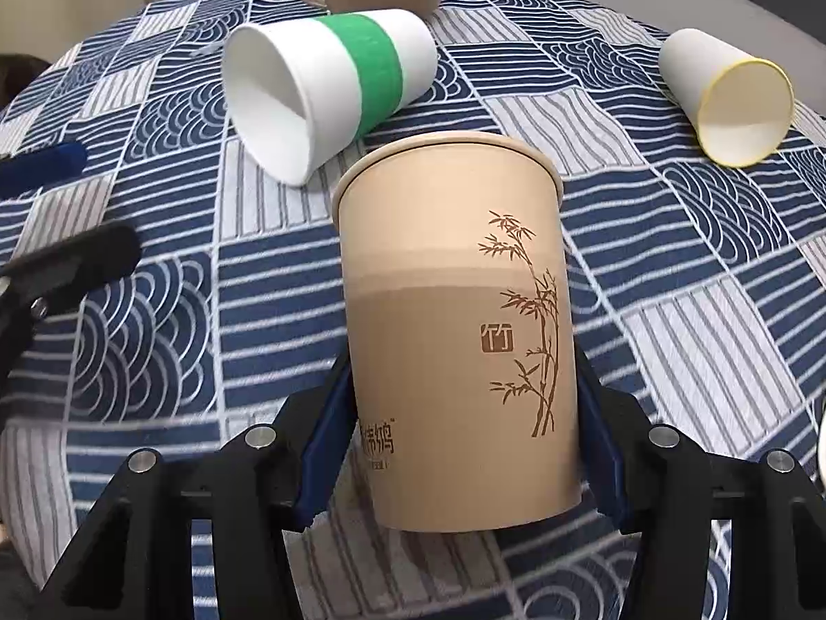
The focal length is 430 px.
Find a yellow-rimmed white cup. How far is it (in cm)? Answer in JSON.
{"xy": [735, 95], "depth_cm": 19.3}
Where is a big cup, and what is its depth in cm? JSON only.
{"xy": [305, 86], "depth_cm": 13.9}
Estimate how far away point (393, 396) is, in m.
0.084
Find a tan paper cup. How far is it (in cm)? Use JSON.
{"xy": [458, 323], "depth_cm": 8.3}
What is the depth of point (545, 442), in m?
0.079
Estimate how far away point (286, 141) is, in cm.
19.7
